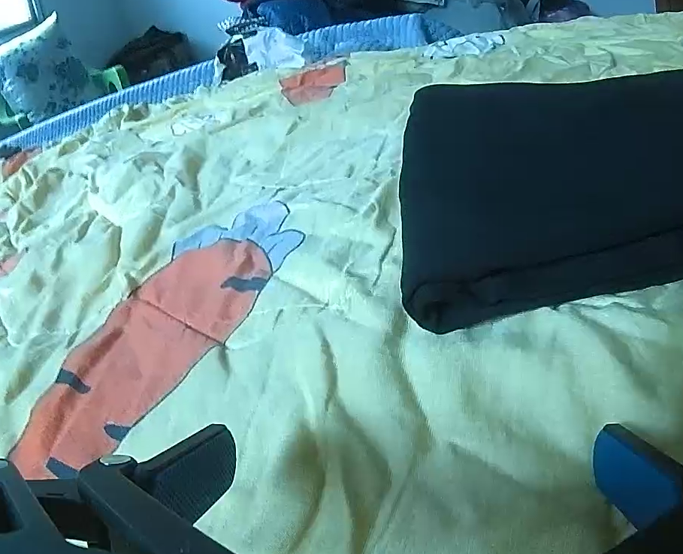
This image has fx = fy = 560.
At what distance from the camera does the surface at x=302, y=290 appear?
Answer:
Relative to the camera, the surface at x=302, y=290 sits at a depth of 25.2cm.
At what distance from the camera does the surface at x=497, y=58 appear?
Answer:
Relative to the camera, the surface at x=497, y=58 sits at a depth of 53.8cm.
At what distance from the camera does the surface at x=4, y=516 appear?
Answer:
Relative to the camera, the surface at x=4, y=516 sits at a depth of 8.0cm.
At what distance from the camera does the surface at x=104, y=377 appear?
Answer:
Relative to the camera, the surface at x=104, y=377 sits at a depth of 24.0cm.
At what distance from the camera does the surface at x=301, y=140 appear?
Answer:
Relative to the camera, the surface at x=301, y=140 sits at a depth of 44.6cm.
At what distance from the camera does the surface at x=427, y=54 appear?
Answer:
Relative to the camera, the surface at x=427, y=54 sits at a depth of 63.6cm.
